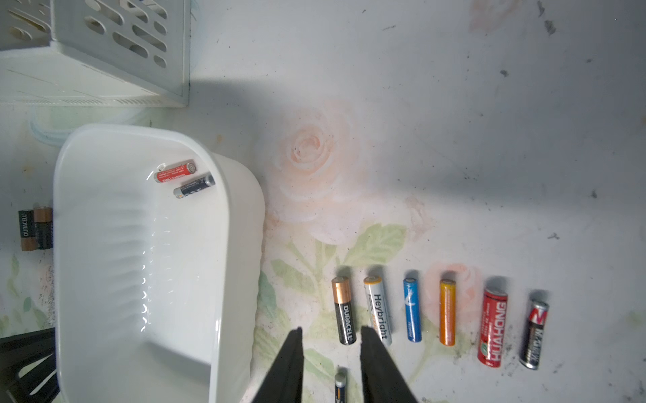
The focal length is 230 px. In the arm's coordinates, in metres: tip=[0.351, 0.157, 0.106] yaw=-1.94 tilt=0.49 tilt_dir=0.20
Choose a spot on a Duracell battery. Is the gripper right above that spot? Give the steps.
Duracell battery: at (342, 281)
Going straight down, the gripper lands at: (357, 267)
Error right in the picture ≈ -0.011 m
Error up in the picture ≈ -0.008 m
Picture right, in the arm's axes = (cos(yaw), sin(yaw)) = (cos(-1.94), sin(-1.94)) = (-0.361, -0.933)
Picture up, in the arm's axes = (-sin(yaw), cos(yaw)) = (0.933, -0.361)
Move = error right × picture right + error up × picture up = -0.011 × (-0.361, -0.933) + (-0.008) × (0.933, -0.361) = (-0.003, 0.013) m
New position = tip + move = (0.351, 0.157) + (-0.003, 0.013) = (0.348, 0.170) m
Distance to move = √((-0.003)² + 0.013²) = 0.013 m
Lined up (within 0.02 m)? 0.013 < 0.02, so yes
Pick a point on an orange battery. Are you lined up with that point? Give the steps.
Orange battery: at (447, 286)
Going straight down, the gripper lands at: (357, 267)
Error right in the picture ≈ 0.064 m
Error up in the picture ≈ -0.005 m
Picture right, in the arm's axes = (cos(yaw), sin(yaw)) = (cos(-1.94), sin(-1.94)) = (-0.361, -0.933)
Picture up, in the arm's axes = (-sin(yaw), cos(yaw)) = (0.933, -0.361)
Move = error right × picture right + error up × picture up = 0.064 × (-0.361, -0.933) + (-0.005) × (0.933, -0.361) = (-0.028, -0.058) m
New position = tip + move = (0.351, 0.157) + (-0.028, -0.058) = (0.323, 0.099) m
Distance to move = √((-0.028)² + (-0.058)²) = 0.064 m
Lined up (within 0.02 m)? 0.064 ≥ 0.02, so no
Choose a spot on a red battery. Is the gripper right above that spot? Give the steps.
Red battery: at (187, 168)
Going straight down, the gripper lands at: (357, 267)
Error right in the picture ≈ -0.159 m
Error up in the picture ≈ 0.078 m
Picture right, in the arm's axes = (cos(yaw), sin(yaw)) = (cos(-1.94), sin(-1.94)) = (-0.361, -0.933)
Picture up, in the arm's axes = (-sin(yaw), cos(yaw)) = (0.933, -0.361)
Move = error right × picture right + error up × picture up = -0.159 × (-0.361, -0.933) + 0.078 × (0.933, -0.361) = (0.130, 0.120) m
New position = tip + move = (0.351, 0.157) + (0.130, 0.120) = (0.481, 0.277) m
Distance to move = √(0.130² + 0.120²) = 0.177 m
Lined up (within 0.02 m)? 0.177 ≥ 0.02, so no
